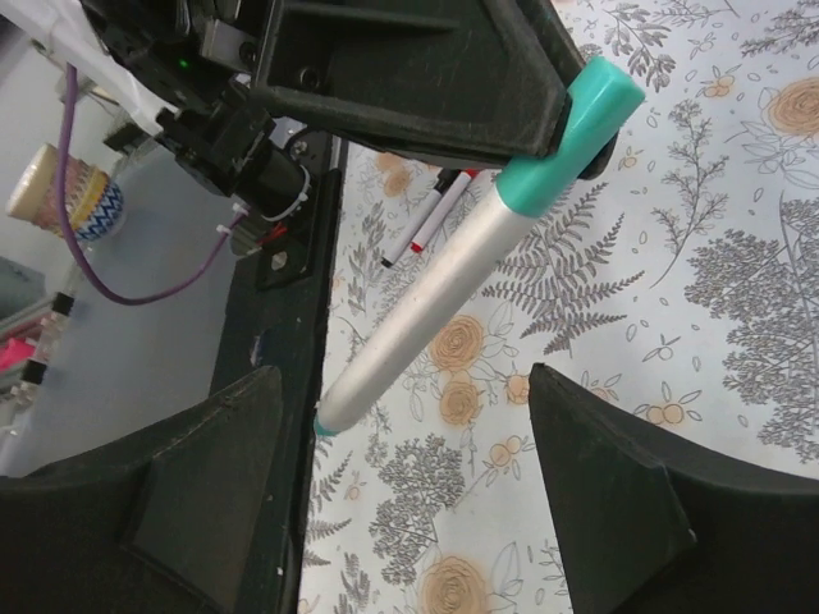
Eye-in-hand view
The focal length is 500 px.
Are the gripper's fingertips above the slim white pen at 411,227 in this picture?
No.
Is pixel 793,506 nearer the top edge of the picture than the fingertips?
No.
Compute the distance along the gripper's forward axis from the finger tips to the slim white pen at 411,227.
About 22.0 cm along the axis.
